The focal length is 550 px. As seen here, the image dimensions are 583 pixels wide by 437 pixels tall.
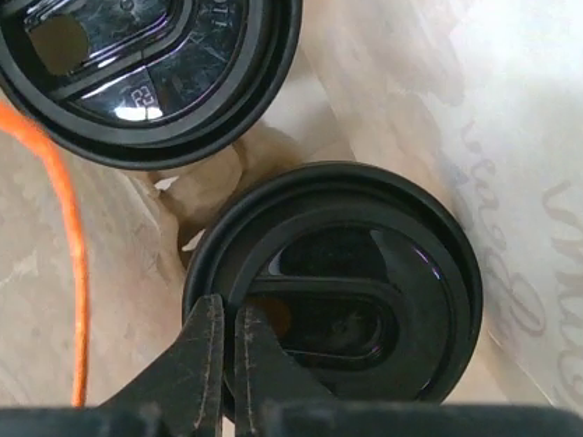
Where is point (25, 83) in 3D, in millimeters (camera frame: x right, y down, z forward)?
(-69, -35, 138)

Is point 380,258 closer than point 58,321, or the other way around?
point 380,258

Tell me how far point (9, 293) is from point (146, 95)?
0.077 metres

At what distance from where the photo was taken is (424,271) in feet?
0.484

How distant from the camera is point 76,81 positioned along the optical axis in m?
0.141

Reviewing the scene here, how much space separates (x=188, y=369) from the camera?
0.091m

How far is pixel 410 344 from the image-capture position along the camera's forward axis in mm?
149

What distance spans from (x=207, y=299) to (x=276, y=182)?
36mm

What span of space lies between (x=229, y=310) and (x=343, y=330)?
35 mm

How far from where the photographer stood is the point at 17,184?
0.190 meters

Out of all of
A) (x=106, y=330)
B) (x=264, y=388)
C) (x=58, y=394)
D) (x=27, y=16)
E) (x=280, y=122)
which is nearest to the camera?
(x=264, y=388)

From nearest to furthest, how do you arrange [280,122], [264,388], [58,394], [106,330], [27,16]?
[264,388] → [27,16] → [58,394] → [106,330] → [280,122]

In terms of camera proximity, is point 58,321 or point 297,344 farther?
point 58,321

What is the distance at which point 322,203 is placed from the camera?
0.145 meters

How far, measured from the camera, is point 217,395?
0.082 m

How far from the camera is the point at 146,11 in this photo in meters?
0.137

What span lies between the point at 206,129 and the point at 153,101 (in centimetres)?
1.6

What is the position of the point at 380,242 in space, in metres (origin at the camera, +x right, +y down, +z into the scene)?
(0.023, 0.006, 0.146)

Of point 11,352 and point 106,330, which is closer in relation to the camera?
point 11,352

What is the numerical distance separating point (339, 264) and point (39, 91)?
0.298 feet

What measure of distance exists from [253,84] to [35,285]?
100 mm

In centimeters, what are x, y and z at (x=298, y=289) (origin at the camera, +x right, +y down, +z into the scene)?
(0.2, 1.9, 14.3)

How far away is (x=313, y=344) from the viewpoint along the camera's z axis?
0.151 meters
